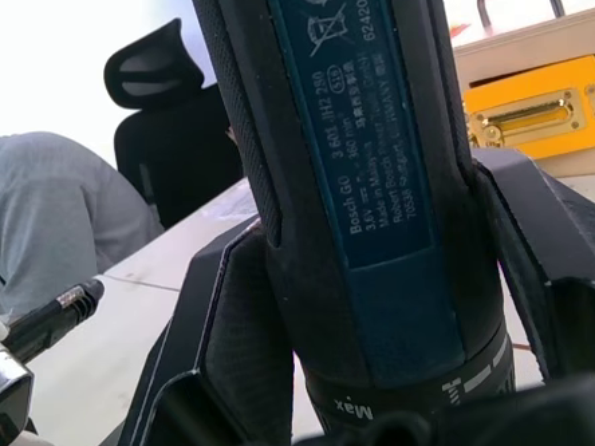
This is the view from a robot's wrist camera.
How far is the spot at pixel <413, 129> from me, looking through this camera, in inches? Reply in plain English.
The spot at pixel <413, 129> sits 2.6 in from the camera.
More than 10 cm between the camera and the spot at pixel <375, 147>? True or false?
False.
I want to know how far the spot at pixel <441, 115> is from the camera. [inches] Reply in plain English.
The spot at pixel <441, 115> is at a depth of 2.6 in.
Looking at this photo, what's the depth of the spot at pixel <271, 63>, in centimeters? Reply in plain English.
The distance between the lens and the spot at pixel <271, 63> is 6.2 cm.
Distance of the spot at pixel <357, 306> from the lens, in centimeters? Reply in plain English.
Along the camera's viewing axis, the spot at pixel <357, 306> is 7.2 cm out.
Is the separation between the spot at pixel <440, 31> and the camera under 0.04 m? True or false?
False.
